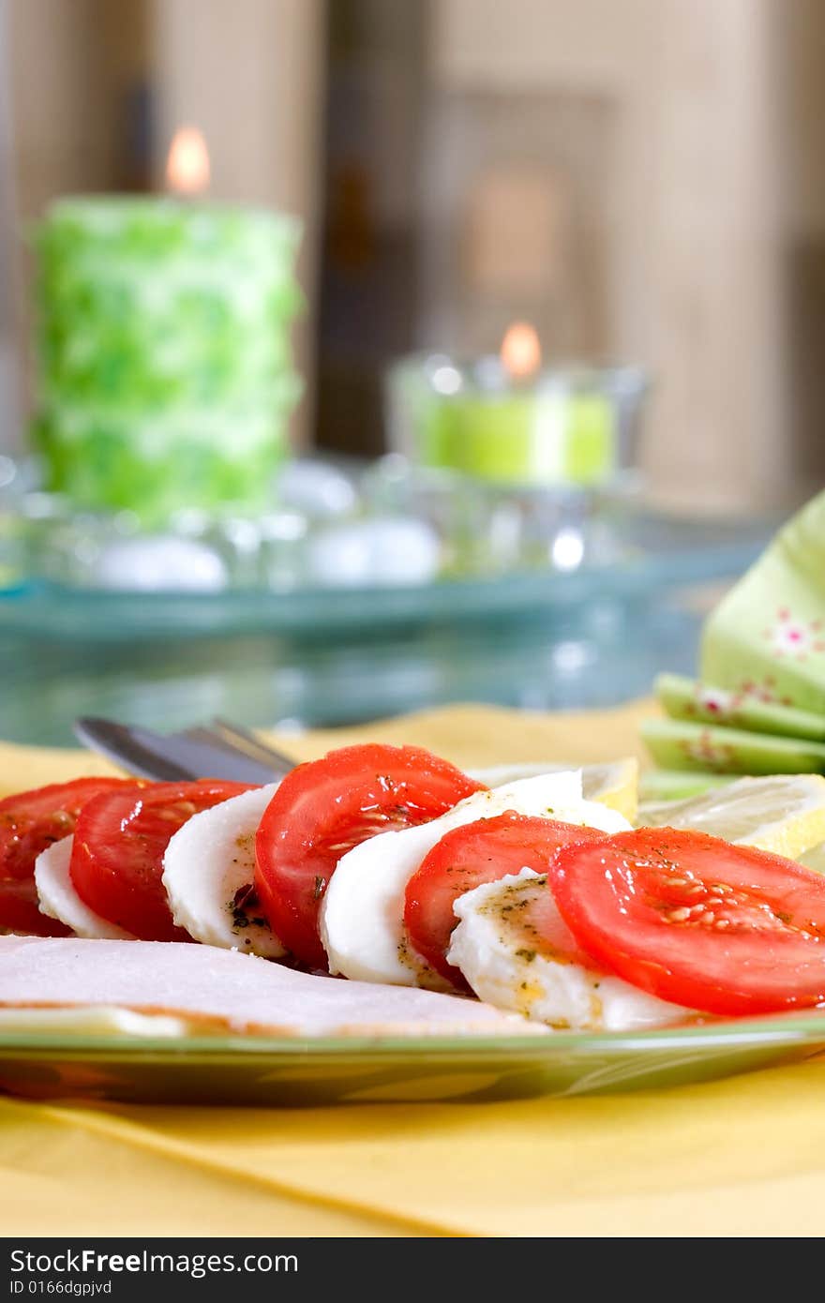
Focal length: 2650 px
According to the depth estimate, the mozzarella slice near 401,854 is forty-seven centimetres from the camera.
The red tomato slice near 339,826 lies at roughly forty-eight centimetres from the camera.
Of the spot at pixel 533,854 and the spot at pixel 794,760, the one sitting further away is the spot at pixel 794,760.
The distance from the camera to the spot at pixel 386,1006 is forty-three centimetres.
